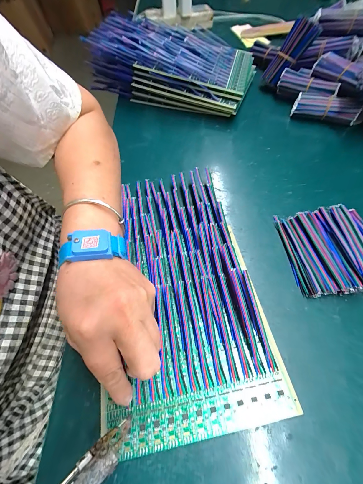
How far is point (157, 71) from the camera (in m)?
0.376
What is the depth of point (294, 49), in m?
0.409
